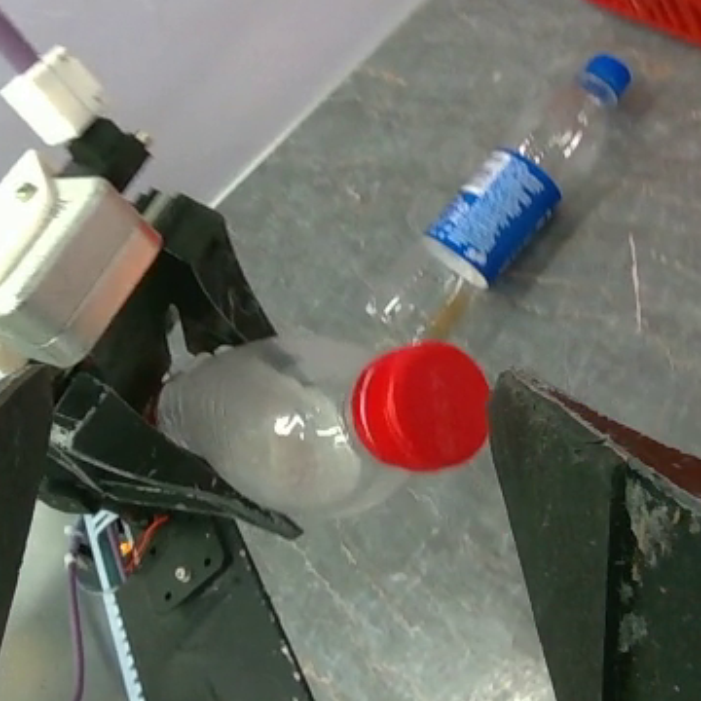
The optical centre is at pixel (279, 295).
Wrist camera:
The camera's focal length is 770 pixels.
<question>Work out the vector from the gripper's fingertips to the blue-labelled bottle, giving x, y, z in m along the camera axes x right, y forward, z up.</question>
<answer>[0.148, 0.334, 0.078]</answer>
